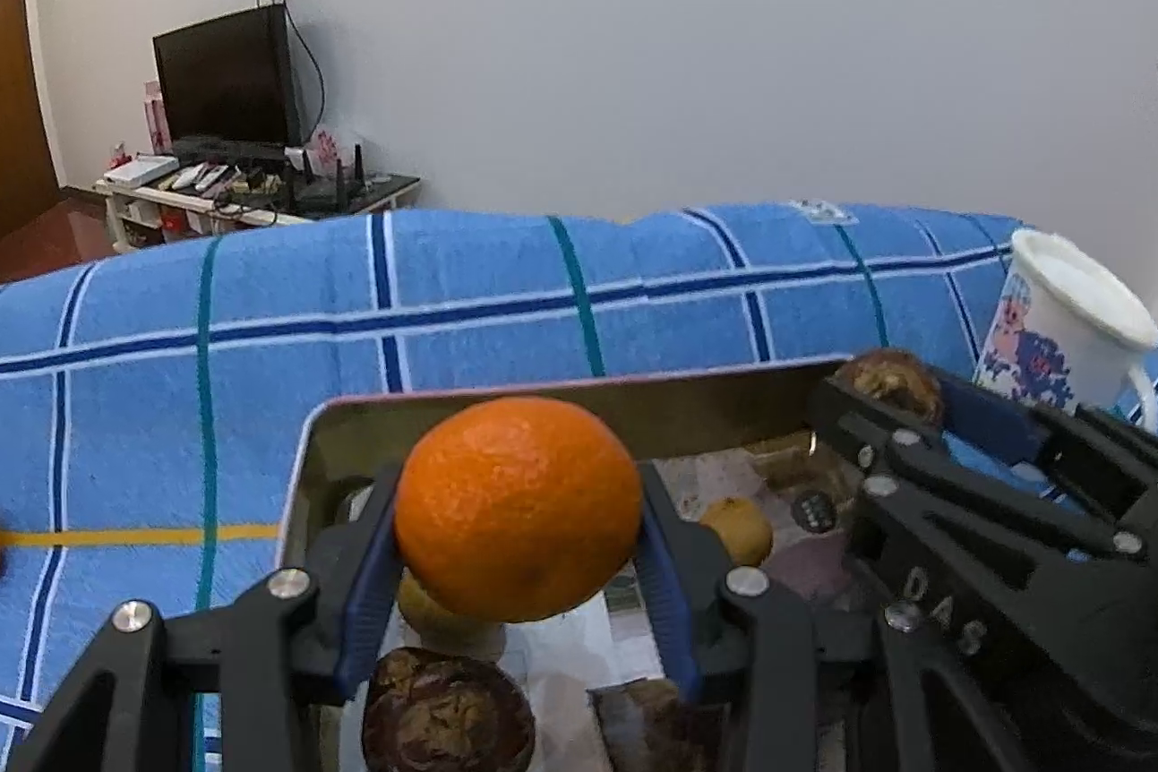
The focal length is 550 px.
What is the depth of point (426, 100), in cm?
135.1
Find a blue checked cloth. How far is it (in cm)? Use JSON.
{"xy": [53, 400], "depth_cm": 17.8}
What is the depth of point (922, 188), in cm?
88.6
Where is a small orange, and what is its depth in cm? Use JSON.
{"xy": [521, 497], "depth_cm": 8.7}
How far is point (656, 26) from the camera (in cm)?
100.1
